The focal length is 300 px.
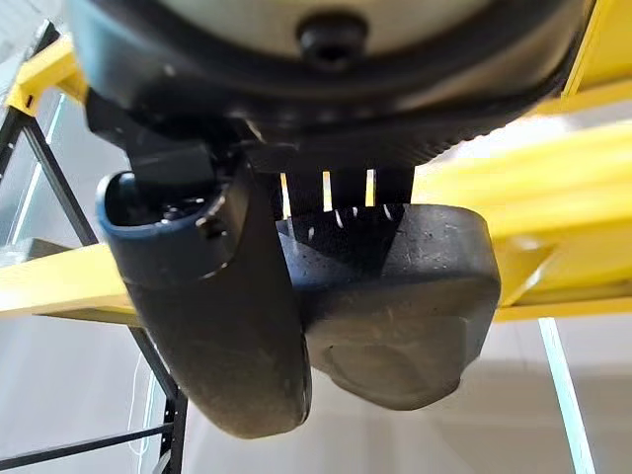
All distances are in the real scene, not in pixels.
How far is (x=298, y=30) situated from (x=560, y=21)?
0.129ft

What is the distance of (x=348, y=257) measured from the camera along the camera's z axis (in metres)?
0.090

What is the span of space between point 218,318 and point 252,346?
0.012 m

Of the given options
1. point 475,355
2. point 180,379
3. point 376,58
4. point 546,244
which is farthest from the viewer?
point 546,244

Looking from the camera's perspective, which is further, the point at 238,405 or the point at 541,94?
the point at 238,405

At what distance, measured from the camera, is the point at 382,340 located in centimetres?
9.7

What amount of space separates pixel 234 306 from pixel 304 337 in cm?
3.2

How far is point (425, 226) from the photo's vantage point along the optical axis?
0.091m

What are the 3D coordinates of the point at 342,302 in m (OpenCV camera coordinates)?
(0.008, 0.016, 0.086)

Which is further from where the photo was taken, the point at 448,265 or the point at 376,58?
the point at 448,265

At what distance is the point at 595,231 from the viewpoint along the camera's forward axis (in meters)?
0.145

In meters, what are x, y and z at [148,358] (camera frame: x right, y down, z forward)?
(-0.424, 0.286, 0.754)

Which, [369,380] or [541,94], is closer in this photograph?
[541,94]

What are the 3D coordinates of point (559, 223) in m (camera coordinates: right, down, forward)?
(0.120, -0.011, 0.145)

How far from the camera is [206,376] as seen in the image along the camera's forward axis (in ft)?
0.252

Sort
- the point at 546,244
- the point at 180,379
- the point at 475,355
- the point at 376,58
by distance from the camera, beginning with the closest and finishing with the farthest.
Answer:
the point at 376,58 < the point at 180,379 < the point at 475,355 < the point at 546,244

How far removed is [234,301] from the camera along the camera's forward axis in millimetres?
63

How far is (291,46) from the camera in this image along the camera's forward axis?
0.142 ft

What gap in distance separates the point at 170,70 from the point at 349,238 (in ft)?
0.206

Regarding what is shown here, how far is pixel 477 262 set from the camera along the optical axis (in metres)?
0.086

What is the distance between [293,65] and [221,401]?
0.085m

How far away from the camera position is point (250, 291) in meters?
0.063
